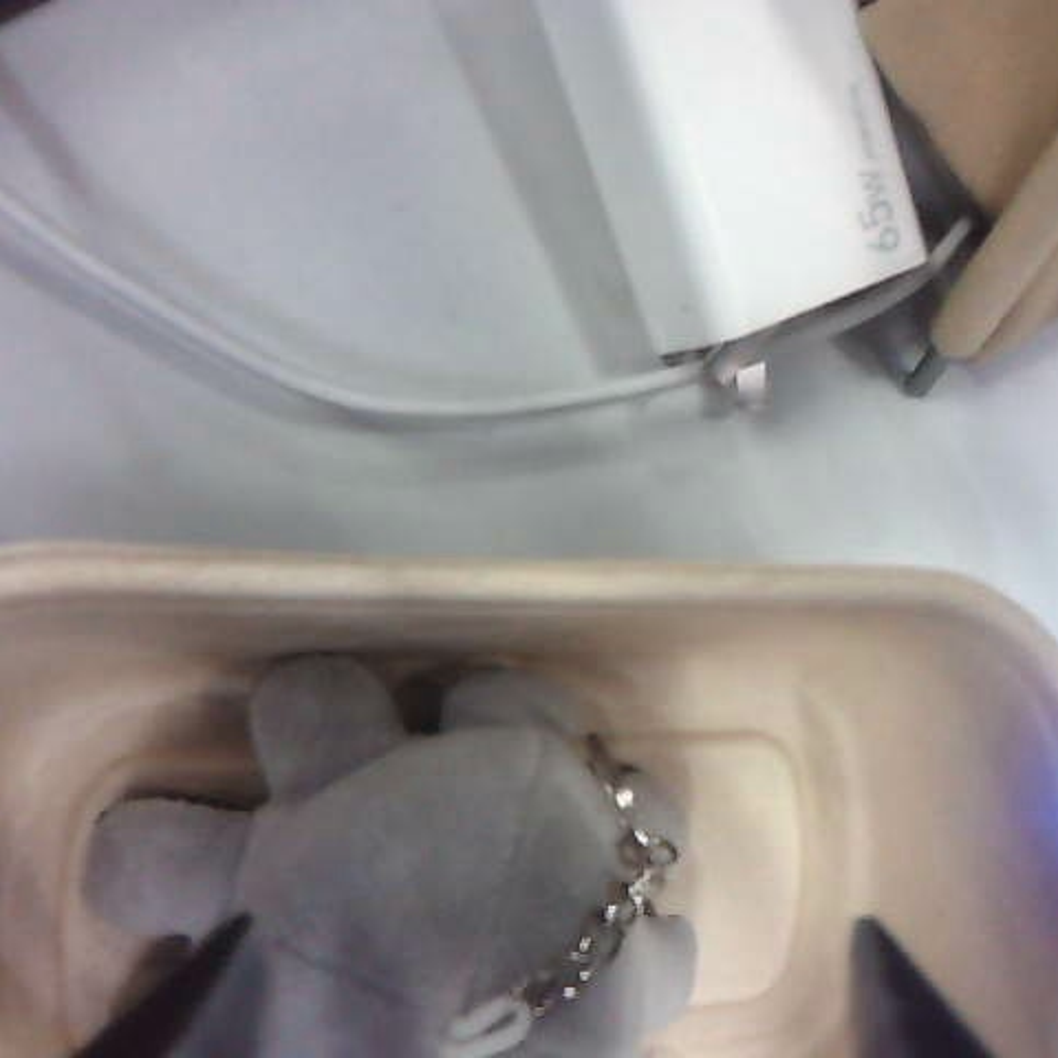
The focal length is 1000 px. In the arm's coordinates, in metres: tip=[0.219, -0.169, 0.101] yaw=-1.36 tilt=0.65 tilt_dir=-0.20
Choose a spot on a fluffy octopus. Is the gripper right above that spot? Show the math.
Fluffy octopus: at (404, 871)
Where the gripper would land: (509, 864)
Gap right in the image: about -0.011 m
Gap up in the image: about -0.001 m
Image right, in the arm's axes = (cos(yaw), sin(yaw)) = (cos(-1.36), sin(-1.36)) = (0.209, -0.978)
Image up, in the arm's axes = (-sin(yaw), cos(yaw)) = (0.978, 0.209)
Move = gap right * image right + gap up * image up = -0.011 * (0.209, -0.978) + (-0.001) * (0.978, 0.209) = (-0.003, 0.011) m
Target = tip + move = (0.219, -0.169) + (-0.003, 0.011) = (0.216, -0.158) m
Length of the move = sqrt((-0.003)^2 + 0.011^2) = 0.011 m
Lined up (within 0.02 m)? 0.011 < 0.02, so yes
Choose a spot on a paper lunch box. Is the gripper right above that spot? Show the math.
Paper lunch box: at (986, 660)
Where the gripper would land: (509, 864)
Gap right in the image: about 0.077 m
Gap up in the image: about 0.023 m
Image right, in the arm's axes = (cos(yaw), sin(yaw)) = (cos(-1.36), sin(-1.36)) = (0.209, -0.978)
Image up, in the arm's axes = (-sin(yaw), cos(yaw)) = (0.978, 0.209)
Move = gap right * image right + gap up * image up = 0.077 * (0.209, -0.978) + 0.023 * (0.978, 0.209) = (0.039, -0.070) m
Target = tip + move = (0.219, -0.169) + (0.039, -0.070) = (0.258, -0.239) m
Length of the move = sqrt(0.039^2 + (-0.070)^2) = 0.080 m
Lined up (within 0.02 m)? 0.080 >= 0.02, so no
